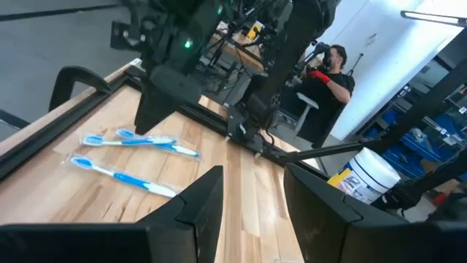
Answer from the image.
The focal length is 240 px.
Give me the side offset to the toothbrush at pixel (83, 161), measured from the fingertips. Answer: Left by 25 cm.
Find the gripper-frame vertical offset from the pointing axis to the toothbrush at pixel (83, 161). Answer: Down by 12 cm.
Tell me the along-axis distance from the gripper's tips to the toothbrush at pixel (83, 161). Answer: 24 cm.
